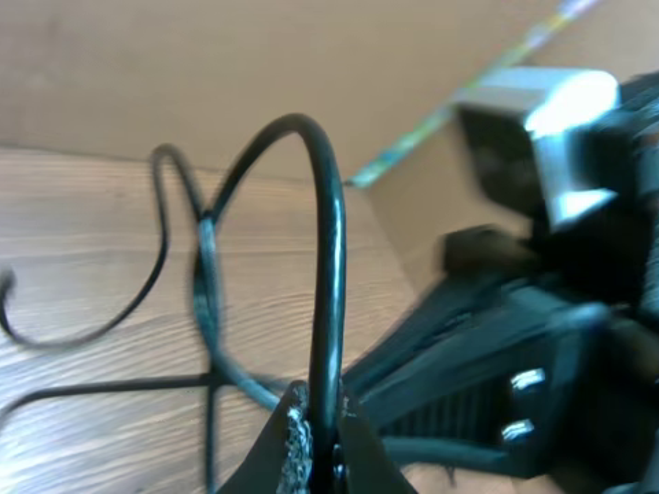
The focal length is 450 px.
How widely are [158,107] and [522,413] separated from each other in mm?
609

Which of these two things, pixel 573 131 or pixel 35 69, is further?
pixel 35 69

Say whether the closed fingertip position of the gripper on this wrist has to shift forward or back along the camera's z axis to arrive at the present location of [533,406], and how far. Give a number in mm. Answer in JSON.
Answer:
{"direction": "forward", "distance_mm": 46}

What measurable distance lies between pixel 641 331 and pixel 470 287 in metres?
0.051

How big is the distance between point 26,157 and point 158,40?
0.234 meters

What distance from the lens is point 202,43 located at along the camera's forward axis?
0.552 m

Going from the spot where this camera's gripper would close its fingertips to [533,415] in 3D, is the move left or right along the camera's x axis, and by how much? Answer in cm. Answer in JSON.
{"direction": "right", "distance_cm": 6.7}

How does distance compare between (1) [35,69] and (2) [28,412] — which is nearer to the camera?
(2) [28,412]

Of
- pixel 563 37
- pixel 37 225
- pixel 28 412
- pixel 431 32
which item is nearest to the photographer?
pixel 28 412

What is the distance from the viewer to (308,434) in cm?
7.3

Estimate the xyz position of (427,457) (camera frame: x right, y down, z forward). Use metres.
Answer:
(0.031, 0.067, 0.141)

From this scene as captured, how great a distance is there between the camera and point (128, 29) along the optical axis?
1.630 feet

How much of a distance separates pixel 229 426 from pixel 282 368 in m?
0.126

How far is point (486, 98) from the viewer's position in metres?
0.137

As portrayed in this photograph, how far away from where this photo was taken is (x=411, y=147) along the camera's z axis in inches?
40.70

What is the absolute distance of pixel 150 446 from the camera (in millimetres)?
490

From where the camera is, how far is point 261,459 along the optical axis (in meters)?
0.062

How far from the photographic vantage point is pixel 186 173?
28.85 inches

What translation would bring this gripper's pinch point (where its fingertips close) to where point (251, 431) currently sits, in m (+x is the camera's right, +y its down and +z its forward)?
(-0.100, 0.208, 0.485)

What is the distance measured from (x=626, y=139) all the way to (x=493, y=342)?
6.6cm

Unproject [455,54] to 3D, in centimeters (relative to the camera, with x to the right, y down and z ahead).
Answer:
(22.0, -33.8, 78.0)

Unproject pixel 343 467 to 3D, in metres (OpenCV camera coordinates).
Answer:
(0.002, 0.030, 0.061)

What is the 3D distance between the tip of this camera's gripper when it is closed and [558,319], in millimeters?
78

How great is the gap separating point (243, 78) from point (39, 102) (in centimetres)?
25.7

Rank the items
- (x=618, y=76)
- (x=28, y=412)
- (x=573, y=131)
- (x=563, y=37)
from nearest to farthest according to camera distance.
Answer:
(x=573, y=131)
(x=28, y=412)
(x=618, y=76)
(x=563, y=37)

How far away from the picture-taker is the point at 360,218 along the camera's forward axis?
1.042 metres

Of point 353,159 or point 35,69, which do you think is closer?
point 35,69
